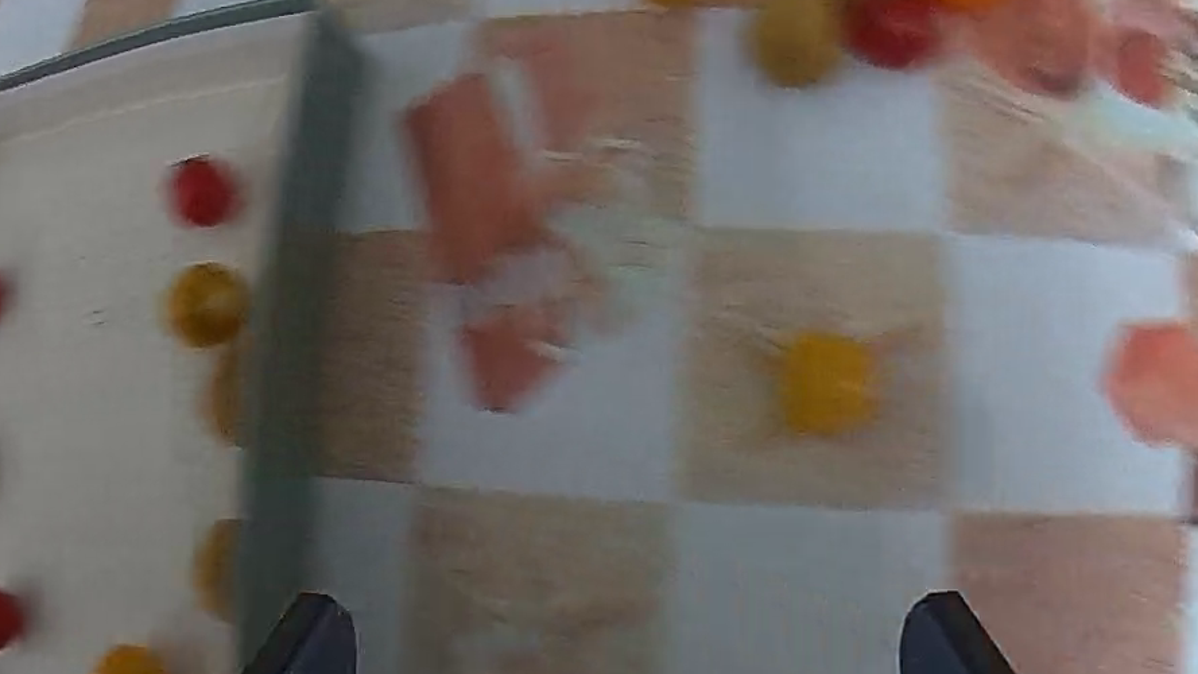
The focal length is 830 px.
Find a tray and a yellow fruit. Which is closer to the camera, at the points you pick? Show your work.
Tray: at (35, 175), depth ≈ 24.3 cm
Yellow fruit: at (829, 371), depth ≈ 17.3 cm
Depths: 17.3 < 24.3
Closer to the camera: yellow fruit
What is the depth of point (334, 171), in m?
0.212
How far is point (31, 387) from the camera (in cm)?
22.6
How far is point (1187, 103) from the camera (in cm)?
18.2
